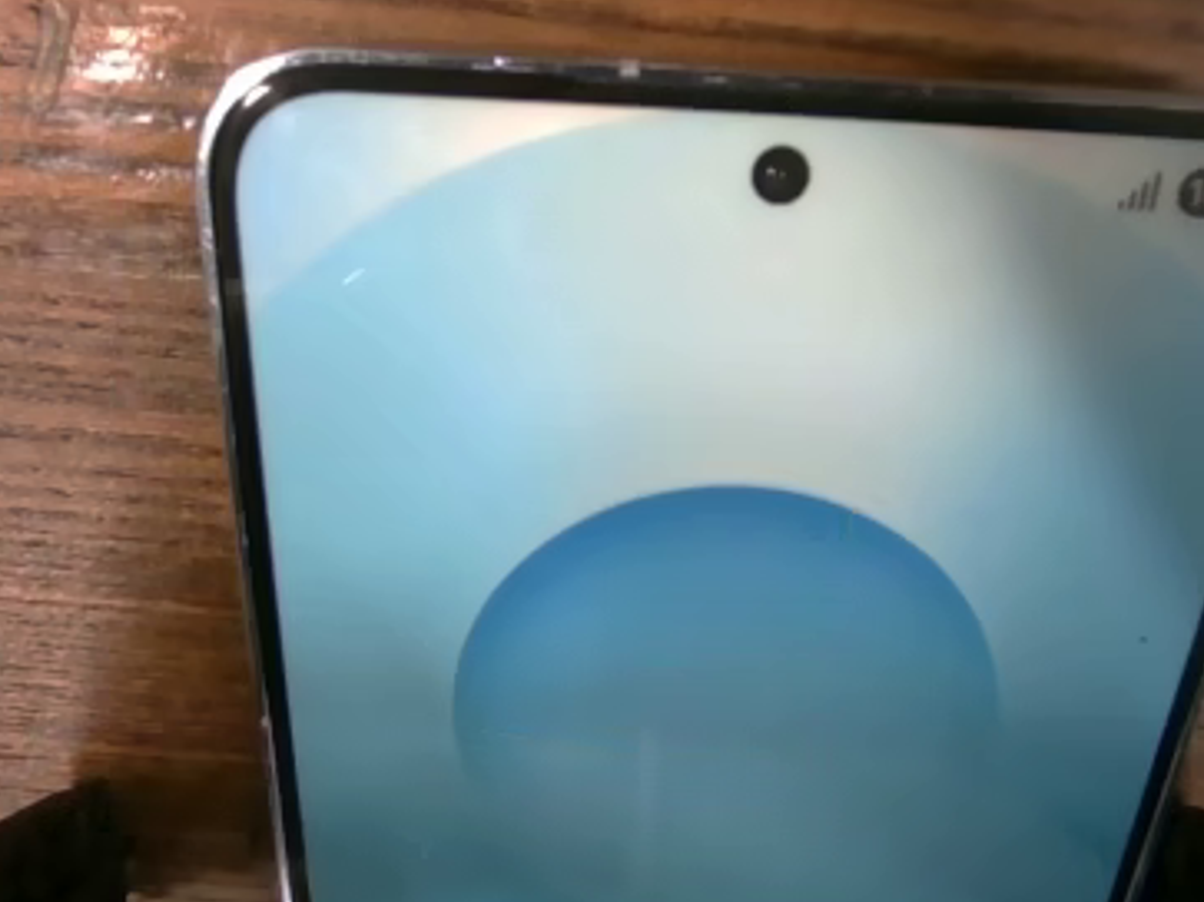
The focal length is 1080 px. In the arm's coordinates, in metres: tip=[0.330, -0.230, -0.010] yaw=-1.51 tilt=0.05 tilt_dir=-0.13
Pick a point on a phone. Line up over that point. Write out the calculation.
Phone: pixel (767, 379)
Going straight down, the gripper lands at: (631, 857)
Error right in the picture ≈ 0.009 m
Error up in the picture ≈ 0.048 m
Picture right, in the arm's axes = (cos(yaw), sin(yaw)) = (cos(-1.51), sin(-1.51)) = (0.061, -0.998)
Picture up, in the arm's axes = (-sin(yaw), cos(yaw)) = (0.998, 0.061)
Move = error right * picture right + error up * picture up = 0.009 * (0.061, -0.998) + 0.048 * (0.998, 0.061) = (0.048, -0.006) m
Goal = tip + move = (0.330, -0.230) + (0.048, -0.006) = (0.378, -0.236) m
Length of the move = sqrt(0.048^2 + (-0.006)^2) = 0.048 m
Lined up to begin with (within 0.02 m)? 0.048 >= 0.02, so no
